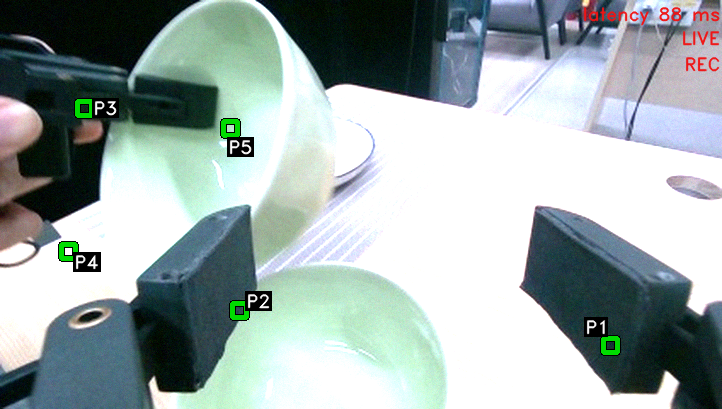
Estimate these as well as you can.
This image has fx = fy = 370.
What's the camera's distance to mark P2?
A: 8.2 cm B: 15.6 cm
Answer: A
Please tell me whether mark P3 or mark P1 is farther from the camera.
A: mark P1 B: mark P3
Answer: B
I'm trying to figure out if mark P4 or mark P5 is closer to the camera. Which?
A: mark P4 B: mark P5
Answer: B
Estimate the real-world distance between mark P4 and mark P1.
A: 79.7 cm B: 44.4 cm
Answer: B
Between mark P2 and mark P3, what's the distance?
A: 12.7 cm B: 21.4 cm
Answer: A
